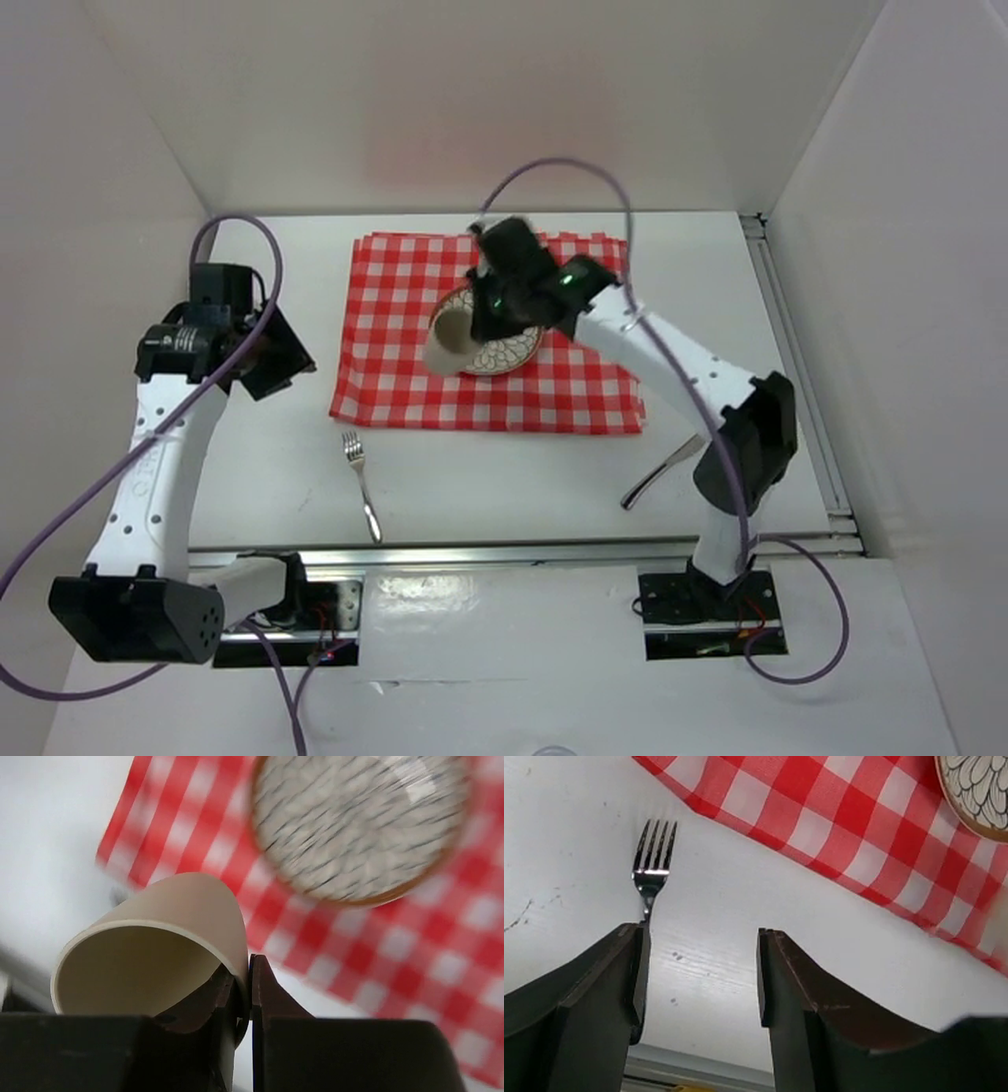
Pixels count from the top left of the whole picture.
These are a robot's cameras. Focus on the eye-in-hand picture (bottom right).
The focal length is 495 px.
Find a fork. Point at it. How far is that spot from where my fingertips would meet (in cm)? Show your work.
Where the fingertips would meet: at (699, 937), depth ≈ 14.9 cm
Fork: at (651, 861), depth ≈ 35.6 cm
Forward = object depth − fingertip depth = 35.6 − 14.9 = 20.7 cm
Right of the fingertips ≈ -4.3 cm
Down from the fingertips ≈ -3.1 cm
Straight-line distance = √(forward² + right² + down²) = √(20.7² + (-4.3)² + (-3.1)²) = 21.4 cm
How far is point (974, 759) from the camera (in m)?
0.40
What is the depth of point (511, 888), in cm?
33.5
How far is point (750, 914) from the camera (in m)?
0.40
